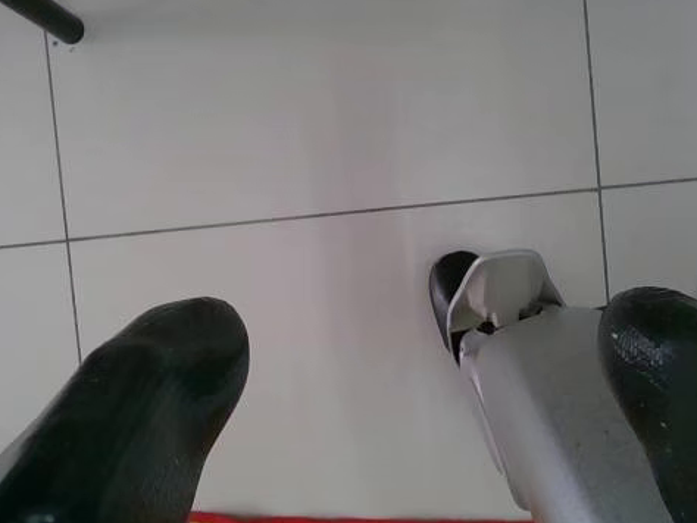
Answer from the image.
From where the picture was taken, point (362, 464) is about 62cm away.
In this photo, of point (396, 413) and point (637, 409), the one closer to the camera is point (637, 409).
The estimated depth of point (587, 504) from the camera is 13cm.
The vector from point (362, 464) to point (441, 166) has a length of 32cm.
A straight line from point (491, 182) to point (587, 504) would be 51cm long.
The depth of point (33, 9) is 57cm.
The distance separating point (396, 413) and point (33, 9) is roughly 52cm.
From where the picture was taken, point (491, 182) is about 61cm away.
